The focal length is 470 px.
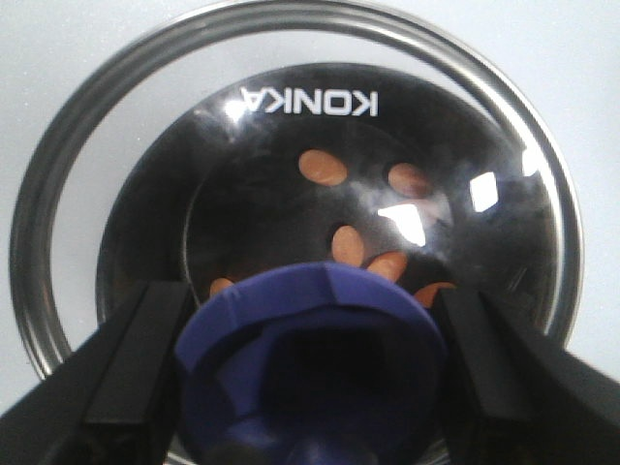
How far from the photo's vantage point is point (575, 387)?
74 mm

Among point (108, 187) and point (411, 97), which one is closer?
point (411, 97)

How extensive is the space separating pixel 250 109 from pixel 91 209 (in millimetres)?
112

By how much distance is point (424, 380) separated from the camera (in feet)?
0.312

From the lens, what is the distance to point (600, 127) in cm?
26.1

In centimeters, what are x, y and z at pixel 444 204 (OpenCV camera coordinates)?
(6.6, -0.3, 23.5)

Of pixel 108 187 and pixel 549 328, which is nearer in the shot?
pixel 549 328

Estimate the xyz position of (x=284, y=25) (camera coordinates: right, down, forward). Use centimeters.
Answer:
(-0.9, -6.5, 16.8)

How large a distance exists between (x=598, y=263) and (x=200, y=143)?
230 mm

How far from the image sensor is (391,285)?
0.091m

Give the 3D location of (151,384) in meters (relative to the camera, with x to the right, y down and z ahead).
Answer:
(-0.026, 0.028, 0.079)

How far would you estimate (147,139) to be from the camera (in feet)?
0.828

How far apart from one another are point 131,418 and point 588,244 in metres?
0.271

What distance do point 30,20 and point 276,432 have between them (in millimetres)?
250

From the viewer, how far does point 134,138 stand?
0.252 meters

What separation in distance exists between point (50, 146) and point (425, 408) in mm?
133

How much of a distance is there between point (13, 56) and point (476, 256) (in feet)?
0.840

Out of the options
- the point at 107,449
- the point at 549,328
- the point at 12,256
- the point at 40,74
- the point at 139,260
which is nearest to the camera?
the point at 107,449

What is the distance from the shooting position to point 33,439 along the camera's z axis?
6.6 centimetres

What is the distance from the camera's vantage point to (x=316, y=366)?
3.71 inches

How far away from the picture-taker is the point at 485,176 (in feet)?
0.719

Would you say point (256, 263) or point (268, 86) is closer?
point (268, 86)

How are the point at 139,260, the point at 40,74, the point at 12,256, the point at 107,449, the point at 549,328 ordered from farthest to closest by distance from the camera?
the point at 40,74 > the point at 139,260 > the point at 549,328 > the point at 12,256 > the point at 107,449
